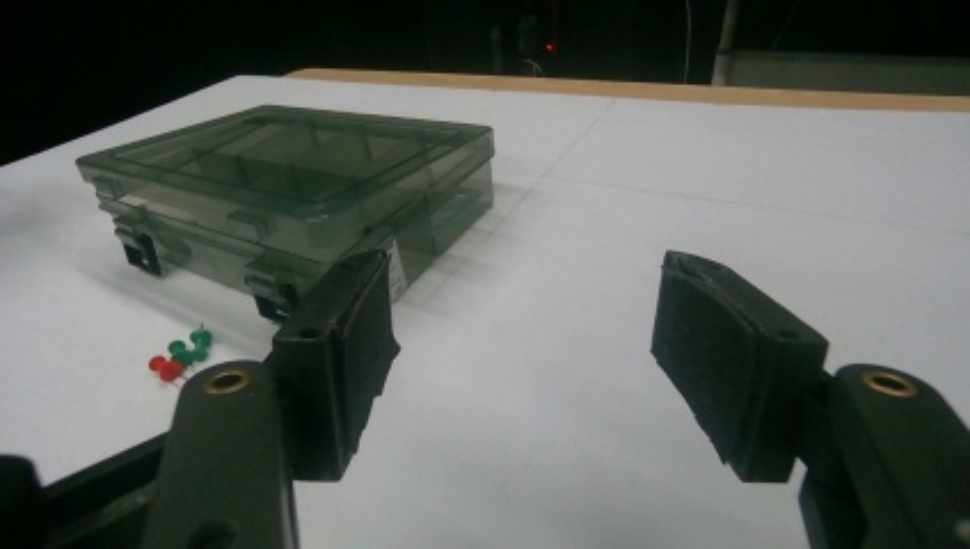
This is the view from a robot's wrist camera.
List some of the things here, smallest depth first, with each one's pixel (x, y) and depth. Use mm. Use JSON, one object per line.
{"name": "red push pin", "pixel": [168, 371], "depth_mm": 208}
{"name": "green push pin", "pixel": [179, 351], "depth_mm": 217}
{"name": "green push pin", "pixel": [200, 337], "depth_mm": 223}

